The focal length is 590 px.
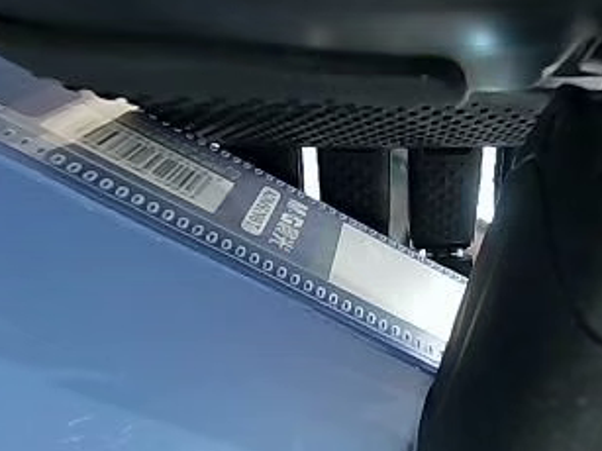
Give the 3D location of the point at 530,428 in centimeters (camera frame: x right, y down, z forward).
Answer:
(2.4, 2.1, 5.9)

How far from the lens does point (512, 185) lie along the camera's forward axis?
0.059 metres

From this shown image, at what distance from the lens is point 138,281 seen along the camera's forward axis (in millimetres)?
94

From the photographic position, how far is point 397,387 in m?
0.100

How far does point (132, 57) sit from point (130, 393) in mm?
68

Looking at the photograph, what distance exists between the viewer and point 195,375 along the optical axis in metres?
0.106

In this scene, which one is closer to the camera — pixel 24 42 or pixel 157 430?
pixel 24 42

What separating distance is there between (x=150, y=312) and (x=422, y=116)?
53 millimetres

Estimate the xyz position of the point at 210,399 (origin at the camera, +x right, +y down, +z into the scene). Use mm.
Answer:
(-16, 31, 110)

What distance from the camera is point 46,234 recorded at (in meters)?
0.092

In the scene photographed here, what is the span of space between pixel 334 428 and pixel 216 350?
2.8 cm

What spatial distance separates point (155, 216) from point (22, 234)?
1.8 cm

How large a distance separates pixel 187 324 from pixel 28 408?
0.045 meters

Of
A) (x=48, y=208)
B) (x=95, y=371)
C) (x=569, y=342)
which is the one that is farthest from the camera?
(x=95, y=371)

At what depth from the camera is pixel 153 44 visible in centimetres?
6.3

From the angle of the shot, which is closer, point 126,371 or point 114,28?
point 114,28

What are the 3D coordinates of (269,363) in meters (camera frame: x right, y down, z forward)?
(-0.005, 0.023, 0.101)

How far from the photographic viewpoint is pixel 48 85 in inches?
4.19

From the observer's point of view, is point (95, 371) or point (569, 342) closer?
point (569, 342)

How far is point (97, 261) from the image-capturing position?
0.093m

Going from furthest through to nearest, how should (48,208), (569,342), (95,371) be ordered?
(95,371), (48,208), (569,342)

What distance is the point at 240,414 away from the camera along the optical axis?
11.2 cm

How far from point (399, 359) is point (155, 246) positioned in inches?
1.62
